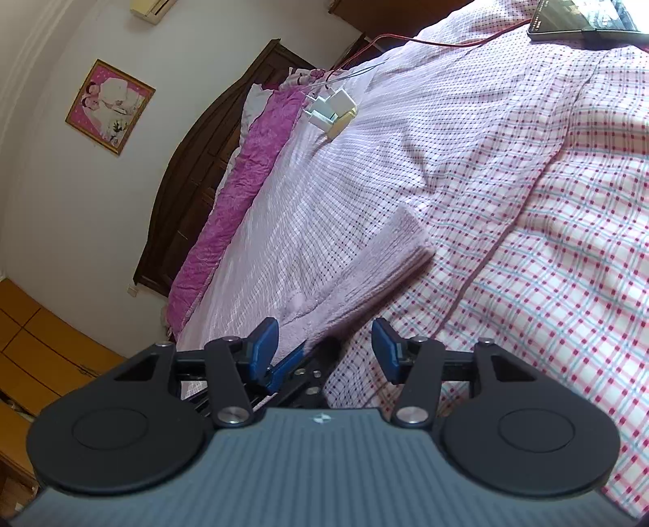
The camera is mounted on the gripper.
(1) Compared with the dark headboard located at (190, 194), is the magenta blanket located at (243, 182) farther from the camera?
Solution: no
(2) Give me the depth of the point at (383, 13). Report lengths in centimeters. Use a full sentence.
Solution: The distance between the lens and the point at (383, 13) is 147 centimetres.
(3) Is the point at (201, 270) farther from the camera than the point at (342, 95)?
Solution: yes
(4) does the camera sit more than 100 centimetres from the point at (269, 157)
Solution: yes
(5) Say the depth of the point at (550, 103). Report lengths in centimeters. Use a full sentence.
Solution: The camera sees the point at (550, 103) at a depth of 14 centimetres.
